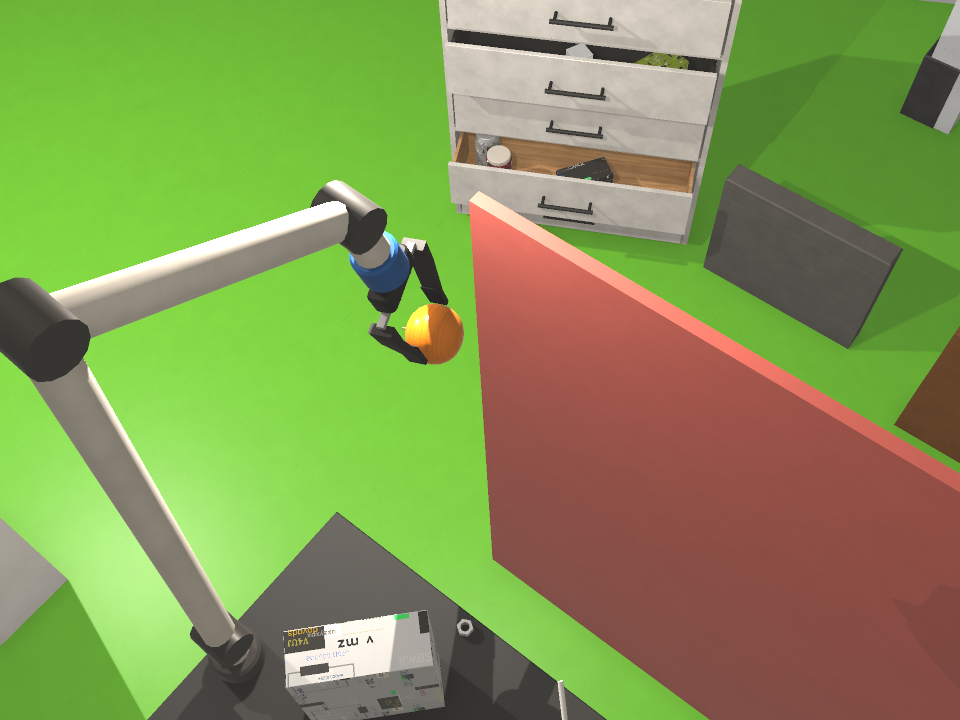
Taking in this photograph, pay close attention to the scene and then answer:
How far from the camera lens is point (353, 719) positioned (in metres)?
1.30

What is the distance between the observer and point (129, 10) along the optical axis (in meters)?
3.44

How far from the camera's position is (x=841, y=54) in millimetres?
3220

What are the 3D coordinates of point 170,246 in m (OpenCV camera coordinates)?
(-0.878, -0.322, 2.914)

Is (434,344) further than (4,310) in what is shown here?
Yes

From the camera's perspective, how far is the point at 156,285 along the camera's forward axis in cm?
79.7

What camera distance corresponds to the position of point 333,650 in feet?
3.80

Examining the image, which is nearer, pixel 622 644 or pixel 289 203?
pixel 622 644

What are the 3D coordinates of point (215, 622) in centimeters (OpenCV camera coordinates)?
(-30.7, 30.5, 119.1)

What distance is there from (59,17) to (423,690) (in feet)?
9.85

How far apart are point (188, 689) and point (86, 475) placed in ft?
4.46

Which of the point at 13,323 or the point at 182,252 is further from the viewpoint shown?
the point at 182,252

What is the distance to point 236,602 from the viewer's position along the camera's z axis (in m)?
2.37

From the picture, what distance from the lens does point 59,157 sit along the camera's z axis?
3105mm

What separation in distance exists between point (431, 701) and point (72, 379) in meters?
0.71

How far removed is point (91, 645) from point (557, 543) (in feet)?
3.66

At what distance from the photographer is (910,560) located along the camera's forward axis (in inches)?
48.40
